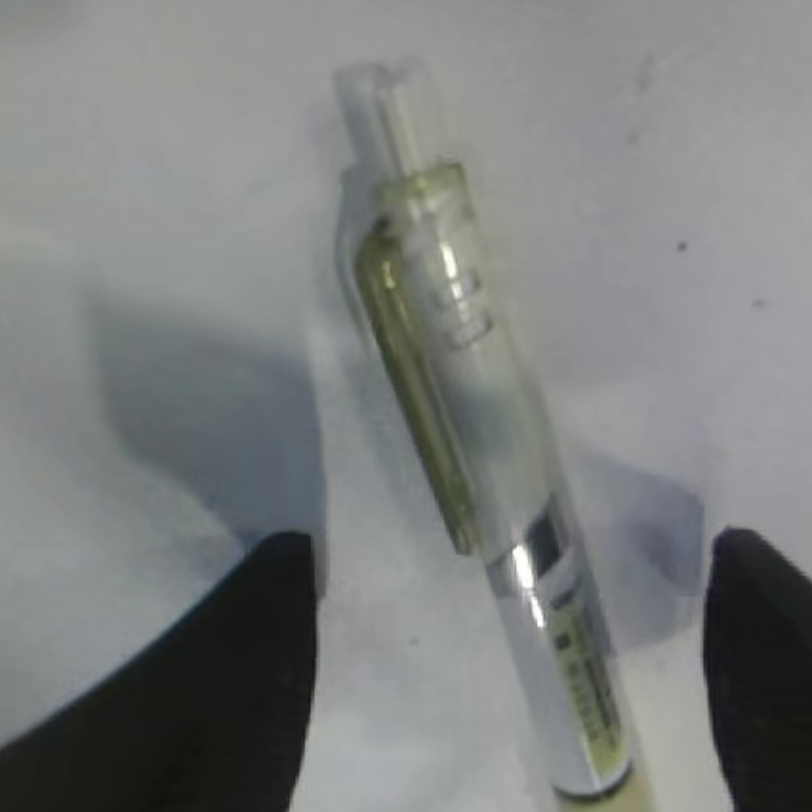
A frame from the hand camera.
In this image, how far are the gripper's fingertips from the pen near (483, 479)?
about 19 millimeters
